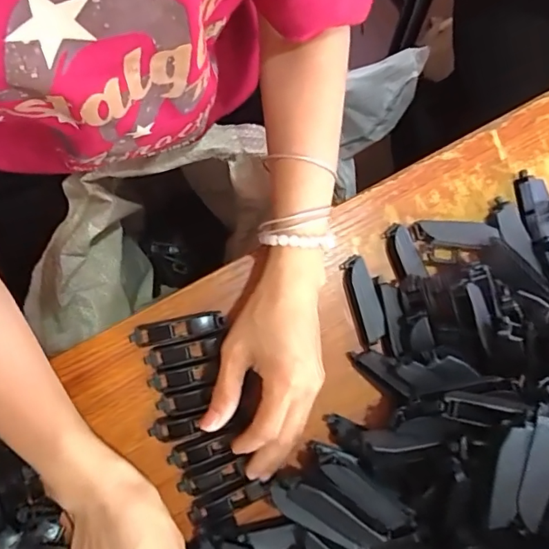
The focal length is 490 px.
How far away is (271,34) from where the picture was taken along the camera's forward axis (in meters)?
0.361

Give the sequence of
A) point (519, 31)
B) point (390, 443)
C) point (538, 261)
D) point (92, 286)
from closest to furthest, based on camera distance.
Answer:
point (390, 443) < point (538, 261) < point (92, 286) < point (519, 31)

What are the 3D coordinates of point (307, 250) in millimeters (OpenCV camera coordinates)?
(23, -18, 357)

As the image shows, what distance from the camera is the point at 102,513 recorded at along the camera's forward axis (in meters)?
0.318

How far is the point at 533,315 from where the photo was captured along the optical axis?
373 mm

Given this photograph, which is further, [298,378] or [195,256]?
[195,256]

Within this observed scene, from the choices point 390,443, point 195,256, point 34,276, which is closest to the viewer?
point 390,443

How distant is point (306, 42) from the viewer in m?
0.344

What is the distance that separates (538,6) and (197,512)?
0.646m

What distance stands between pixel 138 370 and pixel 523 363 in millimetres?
303

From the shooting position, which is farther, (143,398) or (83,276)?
(83,276)

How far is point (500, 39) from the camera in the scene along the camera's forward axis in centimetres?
59.0

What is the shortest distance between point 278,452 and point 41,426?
161 mm

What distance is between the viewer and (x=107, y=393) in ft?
1.280

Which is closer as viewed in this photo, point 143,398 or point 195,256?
point 143,398

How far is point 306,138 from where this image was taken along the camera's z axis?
355 millimetres

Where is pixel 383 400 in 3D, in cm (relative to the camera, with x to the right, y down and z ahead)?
(8.8, 10.2, 40.7)

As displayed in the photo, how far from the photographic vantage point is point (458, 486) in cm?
33.8

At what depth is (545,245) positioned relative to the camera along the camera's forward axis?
40.3 centimetres

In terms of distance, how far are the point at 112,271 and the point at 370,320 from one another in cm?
30.4

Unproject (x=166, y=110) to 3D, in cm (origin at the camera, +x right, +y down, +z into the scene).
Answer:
(-7.4, -11.1, 32.5)

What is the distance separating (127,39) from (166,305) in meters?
0.218

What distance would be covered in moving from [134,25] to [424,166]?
275 mm
